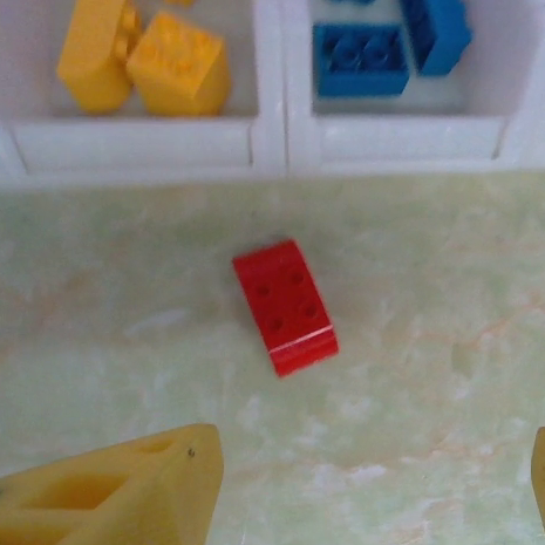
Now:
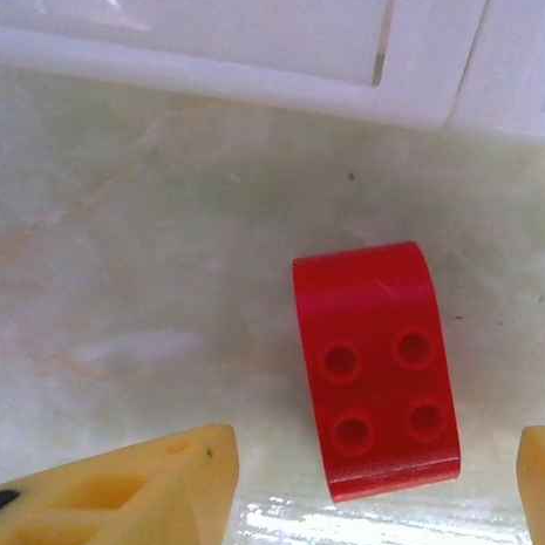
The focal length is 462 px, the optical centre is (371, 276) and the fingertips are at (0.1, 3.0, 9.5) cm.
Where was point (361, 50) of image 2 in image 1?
[241, 152]
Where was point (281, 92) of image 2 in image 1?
[210, 175]
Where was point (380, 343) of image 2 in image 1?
[280, 280]
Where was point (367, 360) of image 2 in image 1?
[275, 288]
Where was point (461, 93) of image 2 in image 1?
[288, 162]
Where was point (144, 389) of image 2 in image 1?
[163, 345]
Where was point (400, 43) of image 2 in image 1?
[257, 146]
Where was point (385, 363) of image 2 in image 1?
[284, 288]
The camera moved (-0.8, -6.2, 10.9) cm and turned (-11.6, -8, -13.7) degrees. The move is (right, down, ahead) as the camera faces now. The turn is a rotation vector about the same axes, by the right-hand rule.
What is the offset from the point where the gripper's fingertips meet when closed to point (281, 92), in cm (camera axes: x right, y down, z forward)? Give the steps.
Match in image 1: (210, 175)
Lens distortion: small
Corrected for the turn = (210, 175) rotated by (11.6, 8, 13.7) degrees = (310, 47)
Shift in y = 47 - 92 = -45 px
Pixels from centre = 47 - 276 = -229 px
Depth = (focal length * move down - pixels from centre * move ahead) / shift = (462 * (-6.2) - (-229) * 10.9) / (-45) = (-2864.4 - (-2496.1)) / (-45) = -368.3 / (-45) = 8.2 cm
Right of the camera = (x - centre x) * depth / focal length = (281 - 371) * 8.2 / 462 = -1.6 cm
Down from the camera = (y - centre y) * depth / focal length = (92 - 276) * 8.2 / 462 = -3.3 cm
Offset = (right, down, depth) - fingertips = (-1.6, -3.3, 8.2) - (0.1, 3.0, 9.5) = (-1.7, -6.3, -1.3) cm
Would the fingertips close on that exact spot? no
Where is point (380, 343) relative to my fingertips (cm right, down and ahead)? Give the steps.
Match in image 1: (280, 280)
Lens distortion: small
Corrected for the turn = (280, 280) rotated by (11.6, 8, 13.7) degrees = (357, 173)
Shift in y = 173 - 343 = -170 px
Pixels from centre = 173 - 276 = -103 px
Depth = (focal length * move down - pixels from centre * move ahead) / shift = (462 * (-6.2) - (-103) * 10.9) / (-170) = (-2864.4 - (-1122.7)) / (-170) = -1741.7 / (-170) = 10.2 cm
Right of the camera = (x - centre x) * depth / focal length = (380 - 371) * 10.2 / 462 = 0.2 cm
Down from the camera = (y - centre y) * depth / focal length = (343 - 276) * 10.2 / 462 = 1.5 cm
Offset = (right, down, depth) - fingertips = (0.2, 1.5, 10.2) - (0.1, 3.0, 9.5) = (0.1, -1.5, 0.7) cm
Would the fingertips close on that exact spot? maybe
